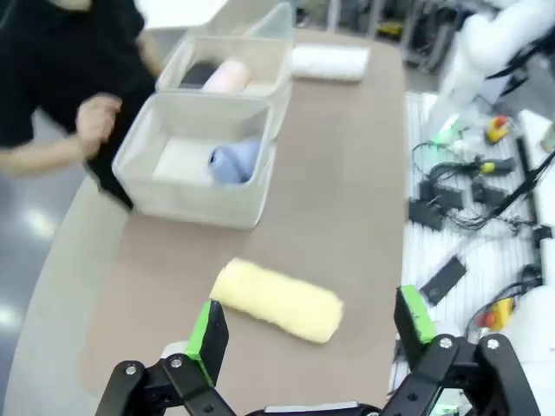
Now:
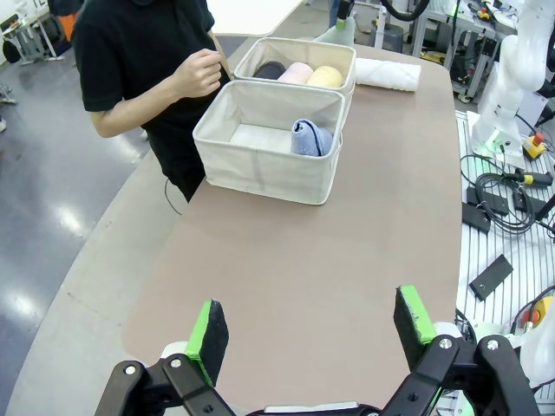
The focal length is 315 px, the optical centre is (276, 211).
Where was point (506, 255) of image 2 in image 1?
[461, 254]
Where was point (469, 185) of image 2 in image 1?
[423, 177]
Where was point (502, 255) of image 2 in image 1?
[456, 255]
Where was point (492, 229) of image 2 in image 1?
[448, 226]
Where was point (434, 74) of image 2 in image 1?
[383, 58]
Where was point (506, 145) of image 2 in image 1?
[464, 130]
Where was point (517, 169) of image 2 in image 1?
[476, 156]
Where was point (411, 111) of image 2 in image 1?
[356, 104]
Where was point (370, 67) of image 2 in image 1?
[310, 57]
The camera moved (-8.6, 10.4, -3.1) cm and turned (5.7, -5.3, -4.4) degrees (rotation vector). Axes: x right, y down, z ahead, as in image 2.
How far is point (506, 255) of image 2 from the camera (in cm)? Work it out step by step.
Same point in image 1: (461, 254)
Lens distortion: too large to triangulate
Depth ~ 71.5 cm
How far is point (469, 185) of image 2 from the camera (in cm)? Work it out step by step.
Same point in image 1: (423, 177)
Lens distortion: too large to triangulate
Depth ~ 84.9 cm
